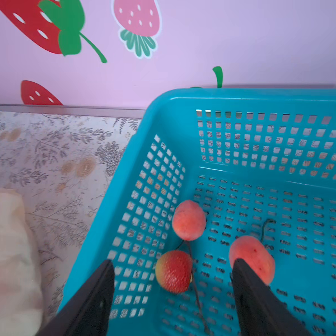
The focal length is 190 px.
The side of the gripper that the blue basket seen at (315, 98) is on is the right.
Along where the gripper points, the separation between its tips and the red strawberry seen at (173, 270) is 6 cm.
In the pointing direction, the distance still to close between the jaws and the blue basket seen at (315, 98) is 10 cm.
